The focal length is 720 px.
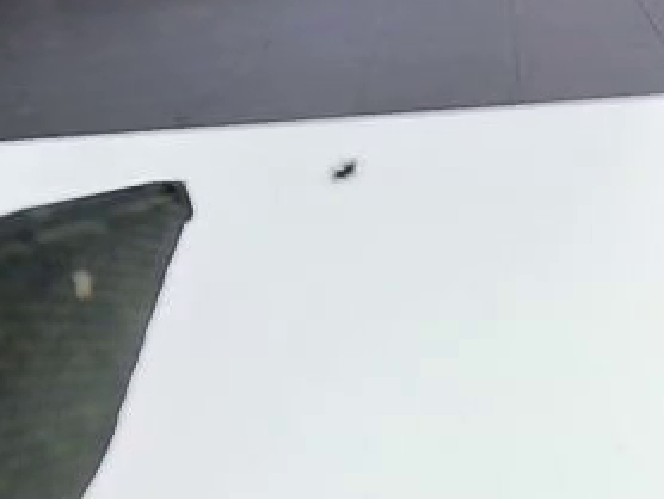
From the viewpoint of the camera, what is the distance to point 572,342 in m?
0.279

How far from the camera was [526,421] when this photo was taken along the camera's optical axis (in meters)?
0.256

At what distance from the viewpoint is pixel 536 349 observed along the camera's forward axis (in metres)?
0.281

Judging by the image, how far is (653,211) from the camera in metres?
0.326

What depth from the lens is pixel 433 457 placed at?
253 millimetres

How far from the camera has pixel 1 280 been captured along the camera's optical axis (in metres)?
0.069

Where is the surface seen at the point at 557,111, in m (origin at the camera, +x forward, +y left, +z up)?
(0.413, -0.134, 0.083)

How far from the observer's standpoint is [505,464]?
0.244m

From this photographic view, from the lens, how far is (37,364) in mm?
73

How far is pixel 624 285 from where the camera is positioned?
0.296m
